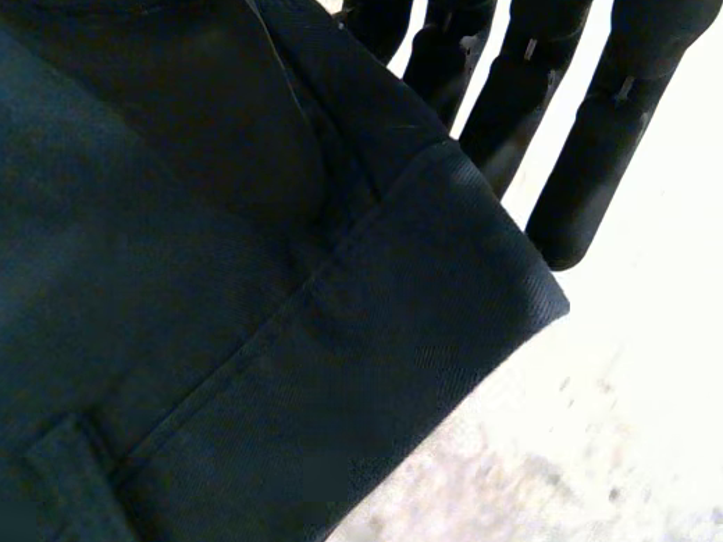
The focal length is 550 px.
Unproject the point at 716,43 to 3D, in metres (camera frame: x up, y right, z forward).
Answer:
(0.347, 0.541, 0.791)

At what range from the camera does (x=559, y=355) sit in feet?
2.087

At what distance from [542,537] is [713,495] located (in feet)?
0.620

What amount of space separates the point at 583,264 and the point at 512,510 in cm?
30.3

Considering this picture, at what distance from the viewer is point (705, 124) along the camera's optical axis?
0.739m

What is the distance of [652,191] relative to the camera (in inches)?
27.84

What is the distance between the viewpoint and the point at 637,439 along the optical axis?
59.4 cm

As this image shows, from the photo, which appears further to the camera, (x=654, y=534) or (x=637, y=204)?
(x=637, y=204)

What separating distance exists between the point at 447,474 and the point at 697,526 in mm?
263

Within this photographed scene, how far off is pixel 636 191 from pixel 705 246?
0.111m

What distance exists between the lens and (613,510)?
56.9cm

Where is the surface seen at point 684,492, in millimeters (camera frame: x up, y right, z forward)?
(-236, 344, 570)

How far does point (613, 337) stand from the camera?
639 mm

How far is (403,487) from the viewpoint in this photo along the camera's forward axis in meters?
0.595

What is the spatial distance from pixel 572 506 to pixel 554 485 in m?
0.026

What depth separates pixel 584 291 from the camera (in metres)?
0.664

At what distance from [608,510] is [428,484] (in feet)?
0.623

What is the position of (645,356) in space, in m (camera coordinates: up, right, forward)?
(-0.100, 0.333, 0.627)

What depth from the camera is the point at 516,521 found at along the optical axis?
1.879 feet
